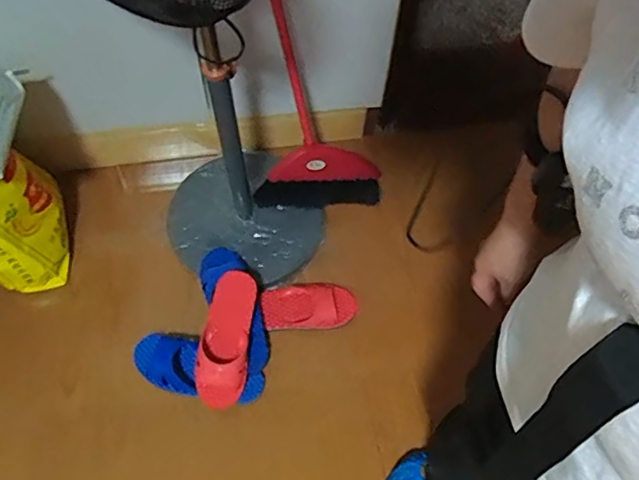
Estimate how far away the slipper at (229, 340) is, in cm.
108.9
